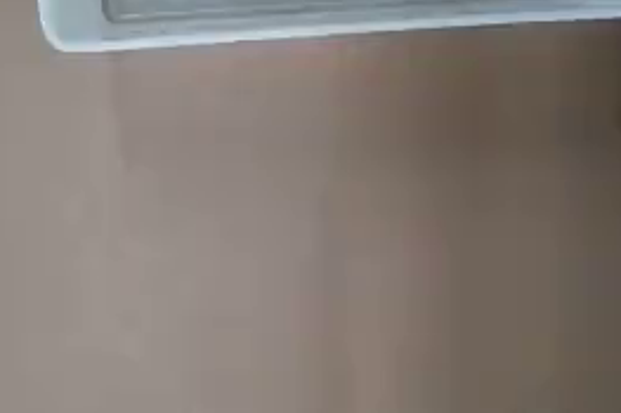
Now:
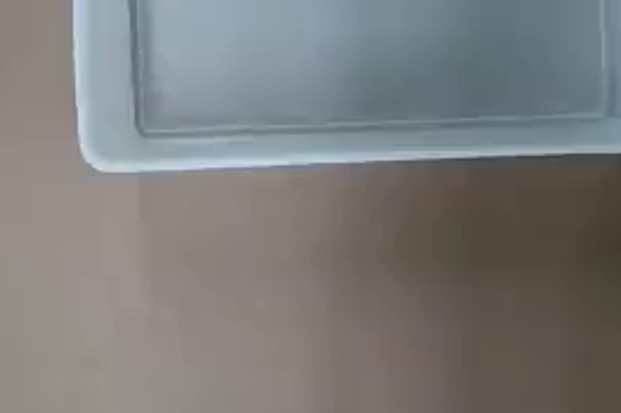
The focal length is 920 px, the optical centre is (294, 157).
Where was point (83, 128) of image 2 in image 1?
[46, 7]
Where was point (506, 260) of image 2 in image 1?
[486, 139]
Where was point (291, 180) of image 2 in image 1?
[266, 63]
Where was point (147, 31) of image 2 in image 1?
out of view
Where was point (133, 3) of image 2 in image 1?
out of view
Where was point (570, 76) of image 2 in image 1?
out of view
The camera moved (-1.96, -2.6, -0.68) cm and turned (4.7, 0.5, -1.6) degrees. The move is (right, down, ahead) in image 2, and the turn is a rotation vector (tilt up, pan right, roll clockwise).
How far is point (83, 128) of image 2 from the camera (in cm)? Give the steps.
Same point in image 1: (46, 7)
Lens distortion: small
Without the rotation = (46, 7) rotated by (-4.7, -0.5, 1.6) degrees = (43, 76)
Parallax in y = 76 - 128 = -52 px
Pixels from centre = 76 - 157 = -81 px
Depth = (focal length * move down - pixels from centre * move ahead) / parallax = (920 * (-2.6) - (-81) * (-0.68)) / (-52) = (-2392 - 55.08) / (-52) = -2447.08 / (-52) = 47.1 cm
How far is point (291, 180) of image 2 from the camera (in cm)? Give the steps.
Same point in image 1: (266, 63)
Lens distortion: small
Without the rotation = (266, 63) rotated by (-4.7, -0.5, 1.6) degrees = (260, 138)
Parallax in y = 138 - 180 = -42 px
Pixels from centre = 138 - 157 = -19 px
Depth = (focal length * move down - pixels from centre * move ahead) / parallax = (920 * (-2.6) - (-19) * (-0.68)) / (-42) = (-2392 - 12.92) / (-42) = -2404.92 / (-42) = 57.3 cm
